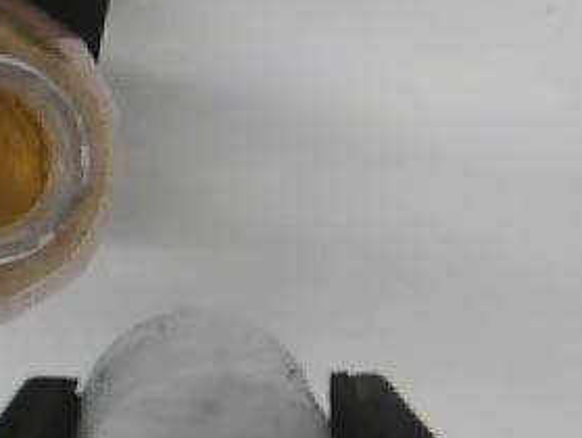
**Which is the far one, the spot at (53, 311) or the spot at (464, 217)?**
The spot at (464, 217).

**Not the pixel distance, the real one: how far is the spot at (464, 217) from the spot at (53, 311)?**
17.0 cm.

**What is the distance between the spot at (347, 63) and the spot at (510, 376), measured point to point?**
15.1 cm.

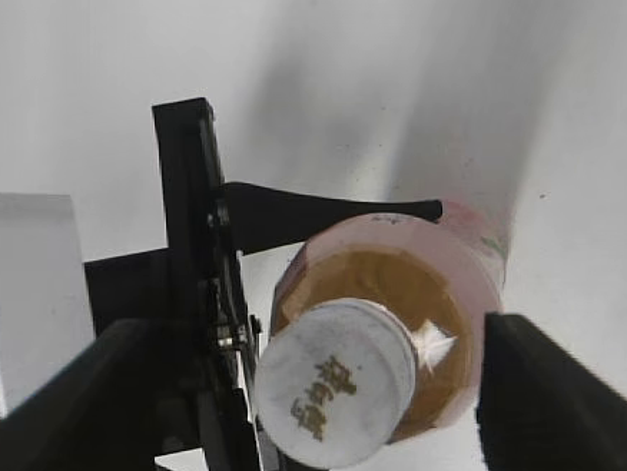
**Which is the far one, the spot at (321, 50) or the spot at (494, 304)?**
The spot at (321, 50).

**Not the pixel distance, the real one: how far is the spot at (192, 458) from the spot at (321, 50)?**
23.0 cm.

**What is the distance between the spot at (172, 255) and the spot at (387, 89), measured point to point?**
16.7 cm.

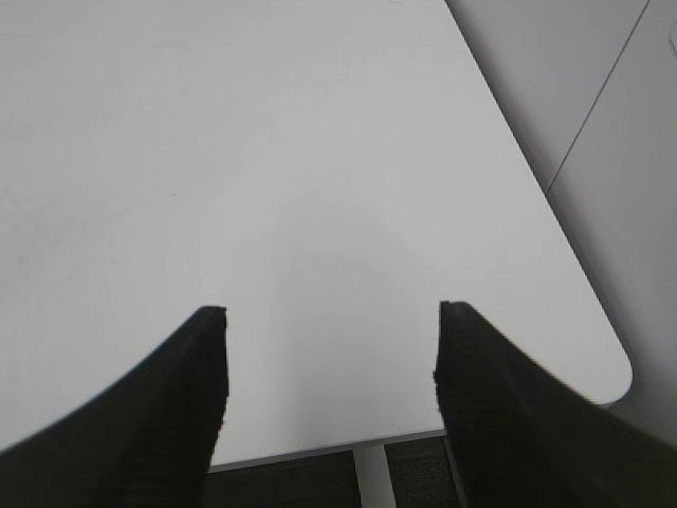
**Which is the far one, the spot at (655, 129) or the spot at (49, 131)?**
The spot at (49, 131).

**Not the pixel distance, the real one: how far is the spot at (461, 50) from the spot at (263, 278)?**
36.8 cm.

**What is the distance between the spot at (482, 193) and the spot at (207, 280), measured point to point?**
25.3 cm.

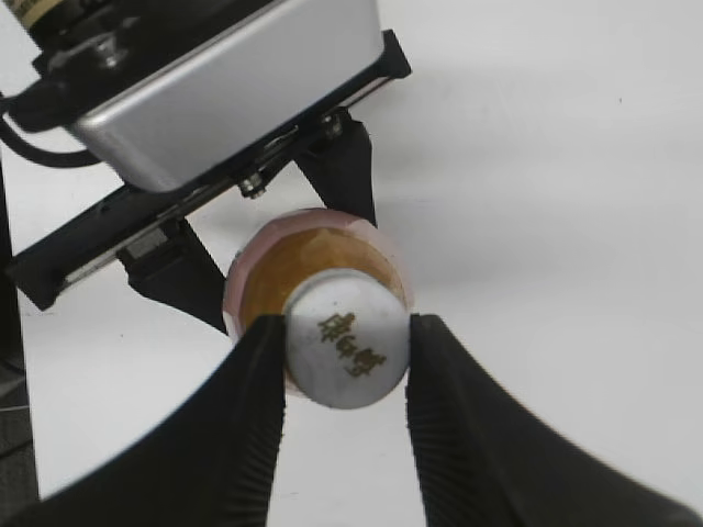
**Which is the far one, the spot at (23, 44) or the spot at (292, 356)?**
The spot at (23, 44).

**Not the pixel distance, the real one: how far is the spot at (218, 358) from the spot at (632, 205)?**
29.1 cm.

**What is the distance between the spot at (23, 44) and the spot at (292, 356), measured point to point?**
28.9 cm.

